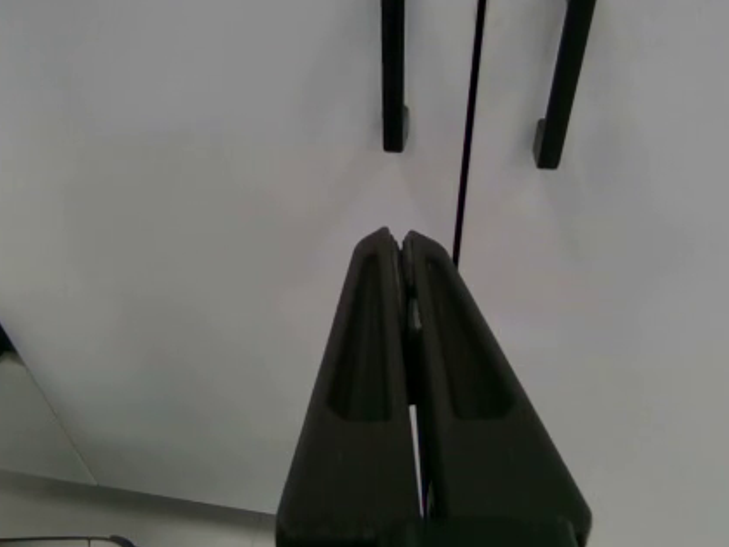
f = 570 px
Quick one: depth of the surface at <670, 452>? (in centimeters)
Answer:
That's 46.0 cm.
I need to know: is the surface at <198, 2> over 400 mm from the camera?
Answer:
No
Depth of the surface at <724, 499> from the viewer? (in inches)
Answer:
Its depth is about 19.2 in.
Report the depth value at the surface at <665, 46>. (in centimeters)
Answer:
The depth is 26.8 cm.
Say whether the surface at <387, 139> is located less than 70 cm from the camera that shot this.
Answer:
Yes
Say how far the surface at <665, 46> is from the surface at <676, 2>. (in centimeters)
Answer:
That's roughly 2.0 cm.
